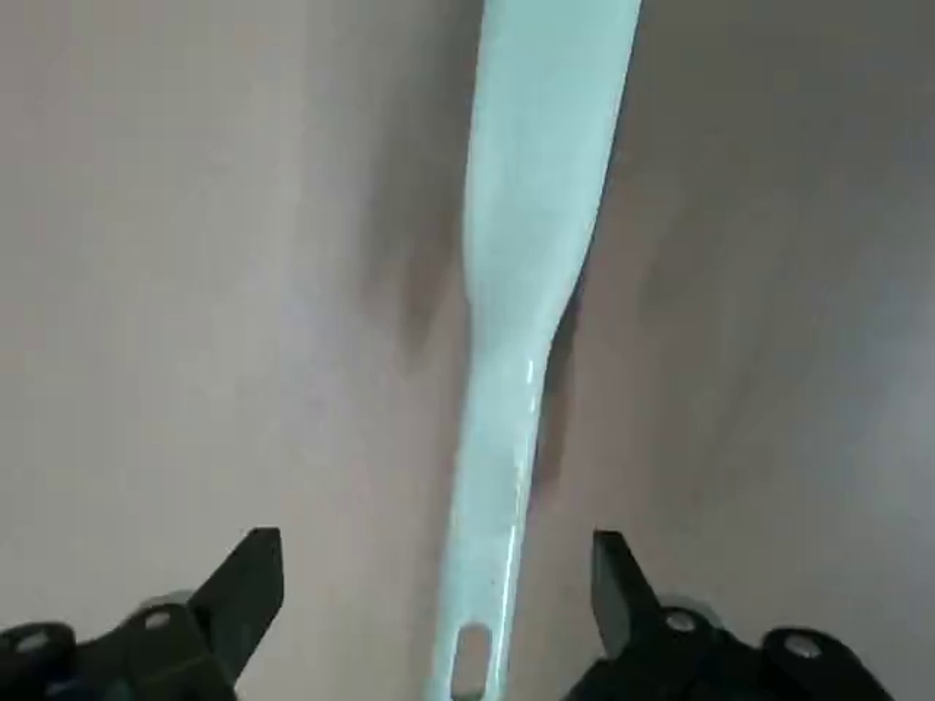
In the gripper's forward direction, the gap from the tips to the cream handle at (x=504, y=378) measures 0.042 m.
Relative to the jaws, the side-to-side position of the cream handle at (x=504, y=378) is 0.019 m to the right.
